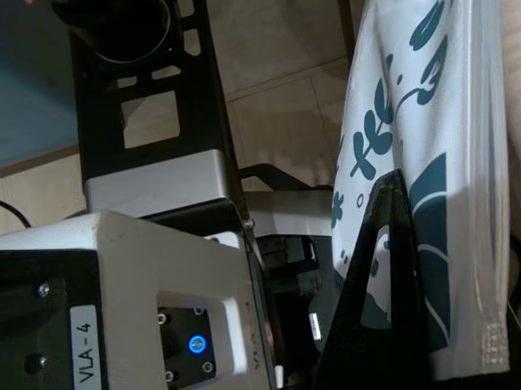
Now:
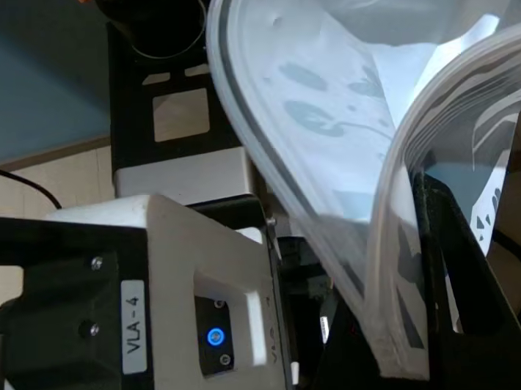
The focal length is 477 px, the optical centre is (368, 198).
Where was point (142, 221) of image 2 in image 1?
[92, 243]
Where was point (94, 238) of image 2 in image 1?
[37, 266]
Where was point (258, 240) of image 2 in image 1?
[234, 245]
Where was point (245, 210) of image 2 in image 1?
[220, 214]
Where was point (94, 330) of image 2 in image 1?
[43, 361]
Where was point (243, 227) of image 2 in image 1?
[217, 232]
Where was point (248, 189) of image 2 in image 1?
[222, 192]
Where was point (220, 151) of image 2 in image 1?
[192, 155]
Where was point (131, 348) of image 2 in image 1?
[84, 377]
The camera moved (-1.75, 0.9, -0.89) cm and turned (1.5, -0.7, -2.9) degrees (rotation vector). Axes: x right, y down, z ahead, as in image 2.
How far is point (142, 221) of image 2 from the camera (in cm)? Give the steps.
Same point in image 1: (92, 243)
Lens distortion: small
Without the rotation = (92, 243) rotated by (-1.5, 0.7, 2.9) degrees = (97, 241)
Shift in x = 97 - 142 = -45 px
Pixels from centre = 97 - 368 = -271 px
Depth = (focal length * move right - pixels from centre * move ahead) / shift = (477 * (-1.75) - (-271) * (-0.89)) / (-45) = (-834.75 - 241.19) / (-45) = -1075.94 / (-45) = 23.9 cm
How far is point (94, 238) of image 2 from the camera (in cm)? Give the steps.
Same point in image 1: (37, 266)
Lens distortion: small
Without the rotation = (37, 266) rotated by (-1.5, 0.7, 2.9) degrees = (41, 262)
Shift in x = 41 - 94 = -53 px
Pixels from centre = 41 - 368 = -327 px
Depth = (focal length * move right - pixels from centre * move ahead) / shift = (477 * (-1.75) - (-327) * (-0.89)) / (-53) = (-834.75 - 291.03) / (-53) = -1125.78 / (-53) = 21.2 cm
